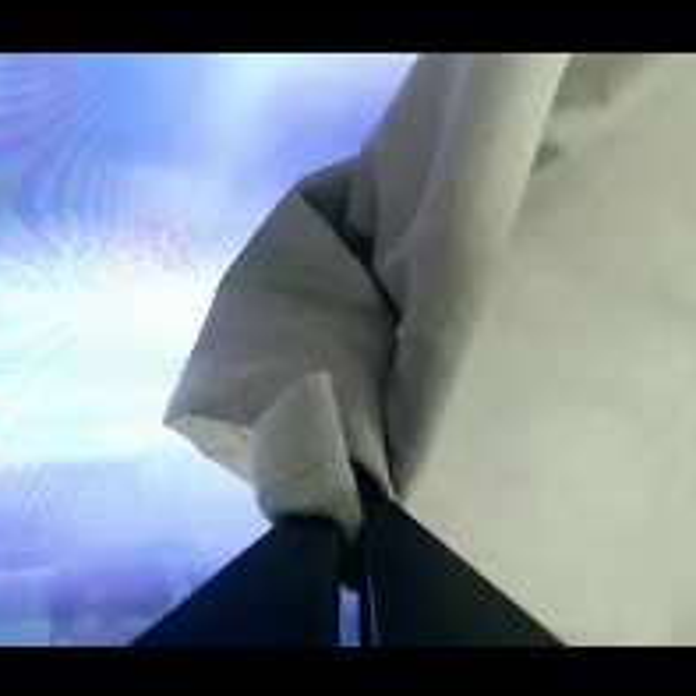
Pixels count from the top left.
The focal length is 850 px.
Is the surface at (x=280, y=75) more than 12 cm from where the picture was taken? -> yes
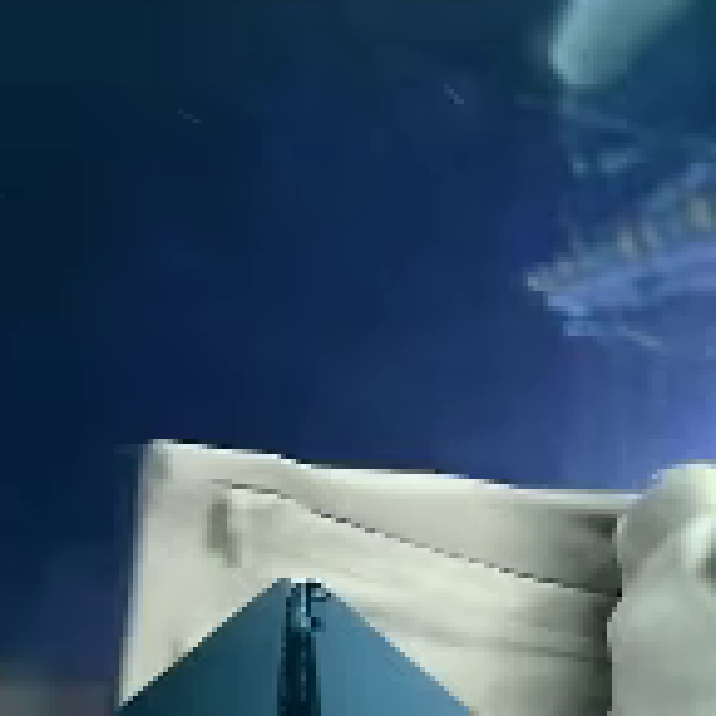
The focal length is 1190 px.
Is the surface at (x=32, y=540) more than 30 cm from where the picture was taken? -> yes
